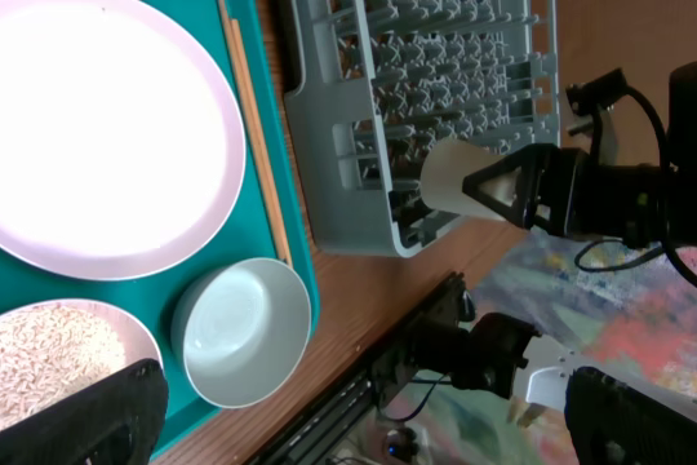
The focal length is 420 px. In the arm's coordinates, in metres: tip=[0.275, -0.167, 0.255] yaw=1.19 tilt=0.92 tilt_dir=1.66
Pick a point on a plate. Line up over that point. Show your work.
Plate: pixel (89, 129)
Spot straight below the gripper: (62, 262)
Offset right in the picture ≈ 0.023 m
Offset up in the picture ≈ 0.086 m
Picture right, in the arm's axes = (cos(yaw), sin(yaw)) = (cos(1.19), sin(1.19)) = (0.372, 0.928)
Picture up, in the arm's axes = (-sin(yaw), cos(yaw)) = (-0.928, 0.372)
Move = offset right × picture right + offset up × picture up = 0.023 × (0.372, 0.928) + 0.086 × (-0.928, 0.372) = (-0.071, 0.053) m
Goal = tip + move = (0.275, -0.167) + (-0.071, 0.053) = (0.204, -0.114) m
Length of the move = √((-0.071)² + 0.053²) = 0.089 m
Lined up to begin with (within 0.02 m)? 0.089 ≥ 0.02, so no
